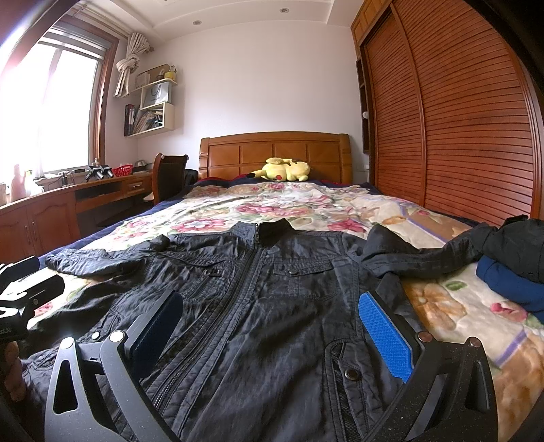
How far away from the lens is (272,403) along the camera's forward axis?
4.69 inches

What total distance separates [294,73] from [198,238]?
6.354ft

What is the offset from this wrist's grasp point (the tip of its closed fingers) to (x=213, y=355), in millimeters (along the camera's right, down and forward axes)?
(-56, 84, 44)

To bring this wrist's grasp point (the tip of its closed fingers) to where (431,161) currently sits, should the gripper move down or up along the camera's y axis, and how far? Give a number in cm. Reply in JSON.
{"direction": "up", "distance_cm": 36.5}

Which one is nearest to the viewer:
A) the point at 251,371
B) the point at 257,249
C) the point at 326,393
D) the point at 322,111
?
the point at 326,393

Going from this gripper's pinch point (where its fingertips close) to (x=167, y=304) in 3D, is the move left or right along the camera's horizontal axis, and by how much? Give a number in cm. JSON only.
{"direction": "left", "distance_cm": 5.1}

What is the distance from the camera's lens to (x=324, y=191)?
4.510ft

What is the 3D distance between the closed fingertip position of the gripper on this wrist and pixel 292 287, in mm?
199

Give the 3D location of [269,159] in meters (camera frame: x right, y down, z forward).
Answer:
(-0.004, -0.580, 1.633)

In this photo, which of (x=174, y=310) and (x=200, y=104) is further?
(x=200, y=104)

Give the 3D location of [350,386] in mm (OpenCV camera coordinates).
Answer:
(67, 131, 132)

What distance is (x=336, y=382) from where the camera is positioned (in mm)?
139

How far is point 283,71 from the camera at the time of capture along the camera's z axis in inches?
63.44

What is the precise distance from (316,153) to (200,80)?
1.432 metres

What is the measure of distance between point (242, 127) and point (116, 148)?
131.3 centimetres

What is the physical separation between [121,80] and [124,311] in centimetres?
220.0

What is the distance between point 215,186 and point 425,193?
56.33 inches

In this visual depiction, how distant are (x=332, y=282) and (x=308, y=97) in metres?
1.927

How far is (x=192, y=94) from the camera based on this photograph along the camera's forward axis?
1725mm

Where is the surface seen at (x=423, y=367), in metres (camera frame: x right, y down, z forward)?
(0.052, 0.046, 0.046)

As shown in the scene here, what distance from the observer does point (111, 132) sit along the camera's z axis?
145.4 centimetres

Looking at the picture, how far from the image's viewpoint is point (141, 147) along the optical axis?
1.911m

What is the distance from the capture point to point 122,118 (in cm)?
154.9

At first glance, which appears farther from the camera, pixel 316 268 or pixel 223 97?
pixel 223 97

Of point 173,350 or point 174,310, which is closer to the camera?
point 174,310

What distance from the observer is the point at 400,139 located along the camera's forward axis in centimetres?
100.6

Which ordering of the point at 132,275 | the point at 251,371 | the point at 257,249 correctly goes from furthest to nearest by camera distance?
the point at 257,249, the point at 132,275, the point at 251,371
